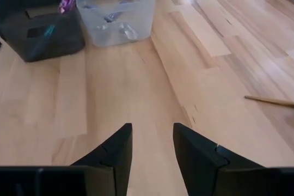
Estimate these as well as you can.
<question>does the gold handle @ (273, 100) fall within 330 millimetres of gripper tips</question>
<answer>Yep.</answer>
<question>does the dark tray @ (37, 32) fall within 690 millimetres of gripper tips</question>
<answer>Yep.</answer>
